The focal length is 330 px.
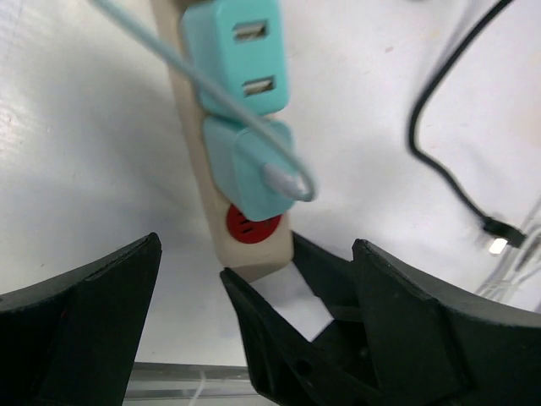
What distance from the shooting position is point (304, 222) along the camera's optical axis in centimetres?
26.0

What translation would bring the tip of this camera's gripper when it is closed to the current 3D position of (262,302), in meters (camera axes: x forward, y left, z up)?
(0.041, -0.002, -0.038)

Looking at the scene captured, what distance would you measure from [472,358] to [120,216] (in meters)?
0.183

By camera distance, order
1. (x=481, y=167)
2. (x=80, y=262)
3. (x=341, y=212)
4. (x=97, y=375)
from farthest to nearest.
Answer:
(x=481, y=167), (x=341, y=212), (x=80, y=262), (x=97, y=375)

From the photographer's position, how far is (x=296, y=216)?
253 millimetres

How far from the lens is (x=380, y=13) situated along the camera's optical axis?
8.57 inches

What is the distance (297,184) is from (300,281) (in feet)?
0.556

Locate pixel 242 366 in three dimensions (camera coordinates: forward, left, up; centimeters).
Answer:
(29.4, 2.4, -14.4)

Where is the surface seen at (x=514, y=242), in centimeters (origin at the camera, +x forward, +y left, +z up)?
(36.7, -27.5, -4.2)

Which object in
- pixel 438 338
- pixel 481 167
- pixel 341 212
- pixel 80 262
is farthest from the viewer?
pixel 481 167

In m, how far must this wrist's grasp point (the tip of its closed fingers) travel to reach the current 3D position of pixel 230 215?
0.044

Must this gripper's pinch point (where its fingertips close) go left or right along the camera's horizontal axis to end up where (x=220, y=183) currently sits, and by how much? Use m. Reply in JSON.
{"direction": "left", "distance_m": 0.018}

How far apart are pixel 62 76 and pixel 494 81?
33.6cm

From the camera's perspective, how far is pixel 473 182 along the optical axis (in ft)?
1.130

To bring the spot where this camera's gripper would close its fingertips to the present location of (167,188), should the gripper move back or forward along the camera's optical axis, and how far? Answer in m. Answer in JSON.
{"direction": "forward", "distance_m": 0.050}

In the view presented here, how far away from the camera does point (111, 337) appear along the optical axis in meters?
0.103

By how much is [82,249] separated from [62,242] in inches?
0.44

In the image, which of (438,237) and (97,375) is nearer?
(97,375)

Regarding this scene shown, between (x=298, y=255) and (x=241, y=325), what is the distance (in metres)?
0.061

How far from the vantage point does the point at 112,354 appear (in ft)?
0.341

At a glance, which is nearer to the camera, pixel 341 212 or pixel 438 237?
pixel 341 212

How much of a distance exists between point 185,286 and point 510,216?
1.335 ft

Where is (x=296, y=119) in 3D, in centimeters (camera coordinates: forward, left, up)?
(22.0, -1.8, 5.7)

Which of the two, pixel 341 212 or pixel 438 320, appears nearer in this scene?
pixel 438 320

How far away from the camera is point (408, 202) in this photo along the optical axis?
0.308 metres

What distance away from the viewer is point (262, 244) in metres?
0.210

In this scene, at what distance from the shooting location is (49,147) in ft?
0.536
